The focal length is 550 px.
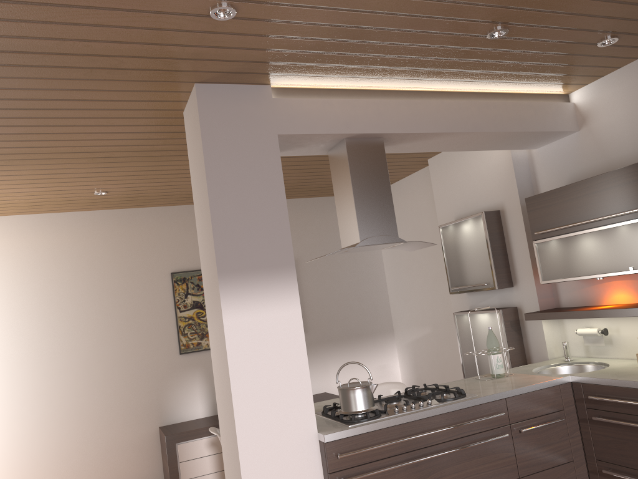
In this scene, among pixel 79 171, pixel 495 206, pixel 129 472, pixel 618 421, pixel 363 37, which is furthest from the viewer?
pixel 129 472

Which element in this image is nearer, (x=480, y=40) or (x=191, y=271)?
(x=480, y=40)

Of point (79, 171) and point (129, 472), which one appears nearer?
point (79, 171)

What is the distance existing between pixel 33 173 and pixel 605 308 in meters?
3.87

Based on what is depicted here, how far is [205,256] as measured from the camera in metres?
2.90

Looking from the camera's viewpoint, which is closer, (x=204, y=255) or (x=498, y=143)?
(x=204, y=255)

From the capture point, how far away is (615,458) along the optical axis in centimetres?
302

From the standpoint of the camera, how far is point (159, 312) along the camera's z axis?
5.35 m

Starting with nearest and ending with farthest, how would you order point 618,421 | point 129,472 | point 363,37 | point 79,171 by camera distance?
point 363,37, point 618,421, point 79,171, point 129,472

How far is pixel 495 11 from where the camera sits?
97.0 inches

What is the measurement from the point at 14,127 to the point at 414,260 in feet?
12.8

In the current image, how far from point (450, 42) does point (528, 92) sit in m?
1.17

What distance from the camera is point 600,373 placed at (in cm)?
321

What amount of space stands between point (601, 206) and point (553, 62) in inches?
34.9

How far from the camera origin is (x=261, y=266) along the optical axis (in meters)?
2.75

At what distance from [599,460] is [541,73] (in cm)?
227

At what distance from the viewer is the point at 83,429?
4947 millimetres

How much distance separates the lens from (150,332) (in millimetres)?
5290

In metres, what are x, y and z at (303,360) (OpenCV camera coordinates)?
(-0.08, 0.60, 2.75)

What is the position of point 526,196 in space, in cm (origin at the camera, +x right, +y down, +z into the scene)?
(154, -32, 411)

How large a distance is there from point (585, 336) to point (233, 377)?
2.50 meters

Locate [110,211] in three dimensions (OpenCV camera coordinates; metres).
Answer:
(-2.01, -0.27, 5.33)

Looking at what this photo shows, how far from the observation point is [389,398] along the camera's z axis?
10.4 ft
